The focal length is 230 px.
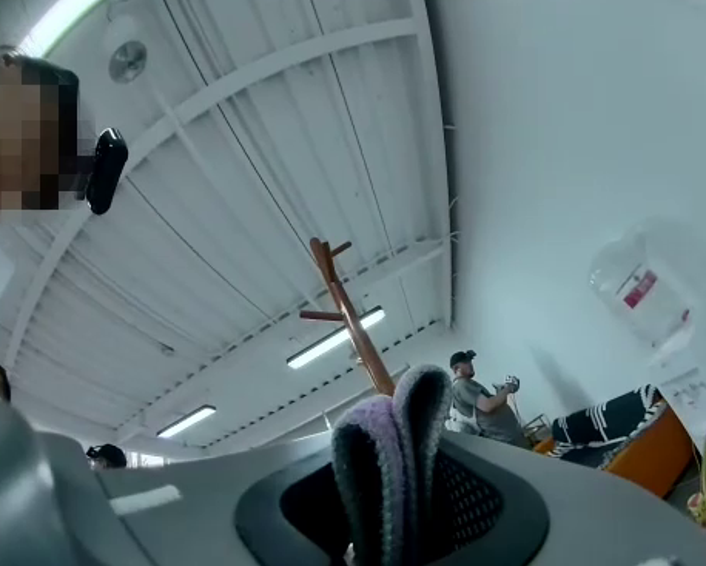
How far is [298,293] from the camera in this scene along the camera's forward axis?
2.343 meters

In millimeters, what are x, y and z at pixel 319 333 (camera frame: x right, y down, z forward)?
(-419, 620, 2859)

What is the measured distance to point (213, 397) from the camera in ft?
9.531

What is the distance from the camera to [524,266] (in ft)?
4.845

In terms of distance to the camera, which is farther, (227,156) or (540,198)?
(227,156)

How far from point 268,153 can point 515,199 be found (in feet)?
5.446

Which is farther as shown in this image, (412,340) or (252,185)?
(412,340)

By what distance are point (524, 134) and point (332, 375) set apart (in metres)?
3.824

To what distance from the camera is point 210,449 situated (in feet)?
12.612

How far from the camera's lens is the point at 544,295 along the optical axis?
4.476 feet

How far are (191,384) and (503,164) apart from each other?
3677 millimetres

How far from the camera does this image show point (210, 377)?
93.94 inches

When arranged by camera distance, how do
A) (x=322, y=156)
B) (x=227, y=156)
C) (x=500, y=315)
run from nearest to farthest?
(x=227, y=156) → (x=322, y=156) → (x=500, y=315)

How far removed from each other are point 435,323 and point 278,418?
3.335 m

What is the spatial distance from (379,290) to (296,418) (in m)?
2.814

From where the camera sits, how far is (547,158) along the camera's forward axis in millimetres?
925

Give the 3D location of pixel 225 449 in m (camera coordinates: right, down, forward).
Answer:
(-2.679, 3.163, 3.786)

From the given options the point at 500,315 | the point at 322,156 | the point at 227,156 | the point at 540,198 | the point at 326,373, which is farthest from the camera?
the point at 326,373

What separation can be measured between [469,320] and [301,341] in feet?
7.409

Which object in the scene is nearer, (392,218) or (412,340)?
(392,218)

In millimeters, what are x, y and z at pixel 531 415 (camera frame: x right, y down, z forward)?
(2258, 1688, 2146)

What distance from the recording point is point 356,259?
2.333m

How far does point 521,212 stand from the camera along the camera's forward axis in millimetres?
1294
